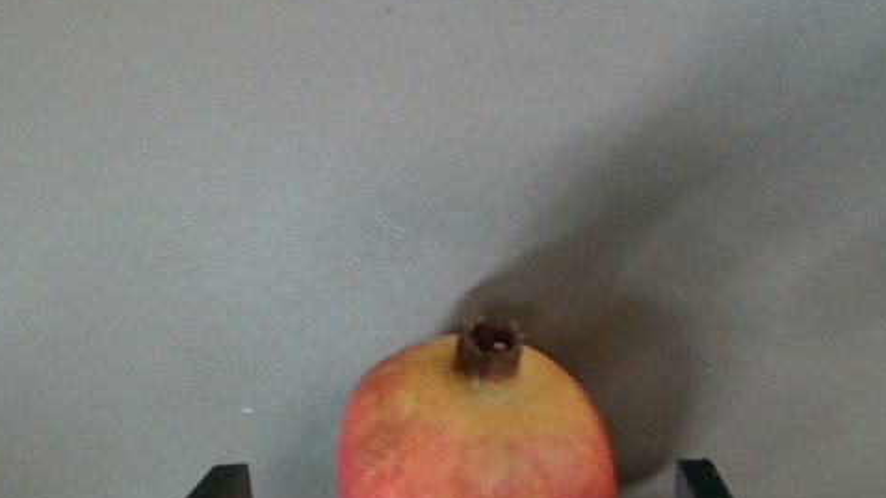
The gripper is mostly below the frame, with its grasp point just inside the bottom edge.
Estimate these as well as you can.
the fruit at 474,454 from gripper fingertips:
0.2 inches
